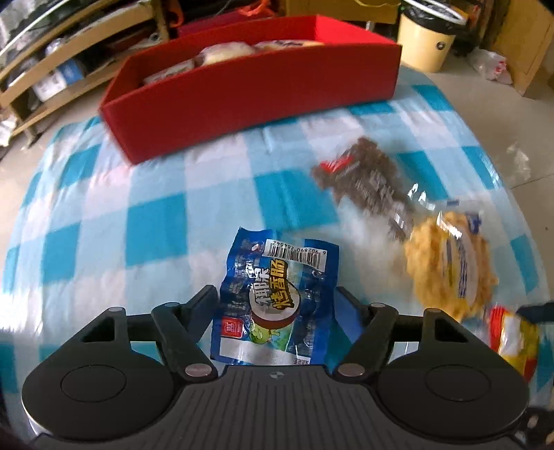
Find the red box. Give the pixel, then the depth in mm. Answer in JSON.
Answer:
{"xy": [263, 89], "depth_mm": 198}

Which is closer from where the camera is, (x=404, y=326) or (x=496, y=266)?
(x=404, y=326)

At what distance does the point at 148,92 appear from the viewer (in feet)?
0.53

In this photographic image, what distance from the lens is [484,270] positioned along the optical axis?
13.5 cm

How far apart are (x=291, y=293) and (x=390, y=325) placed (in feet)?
0.23

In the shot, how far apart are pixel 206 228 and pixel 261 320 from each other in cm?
8.3

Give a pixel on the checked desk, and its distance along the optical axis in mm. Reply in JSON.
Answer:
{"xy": [138, 214], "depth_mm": 193}

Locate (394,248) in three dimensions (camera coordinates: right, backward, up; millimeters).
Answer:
(84, -172, -10)

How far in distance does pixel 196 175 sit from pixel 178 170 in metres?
0.02

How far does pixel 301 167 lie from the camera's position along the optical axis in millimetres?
207

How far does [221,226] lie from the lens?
18.6cm

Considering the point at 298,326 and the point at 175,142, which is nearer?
the point at 298,326

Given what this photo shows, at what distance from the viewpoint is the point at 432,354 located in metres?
0.06

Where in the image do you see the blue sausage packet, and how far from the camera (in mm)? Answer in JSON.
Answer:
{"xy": [277, 297], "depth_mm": 143}

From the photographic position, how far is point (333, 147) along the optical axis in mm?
217

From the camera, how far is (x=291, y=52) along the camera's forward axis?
0.580 feet

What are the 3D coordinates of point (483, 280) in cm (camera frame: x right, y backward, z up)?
(14.0, -13.4, -3.2)

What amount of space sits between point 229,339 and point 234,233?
75mm

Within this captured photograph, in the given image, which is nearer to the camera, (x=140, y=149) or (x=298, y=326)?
(x=298, y=326)

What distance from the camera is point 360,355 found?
0.219 feet
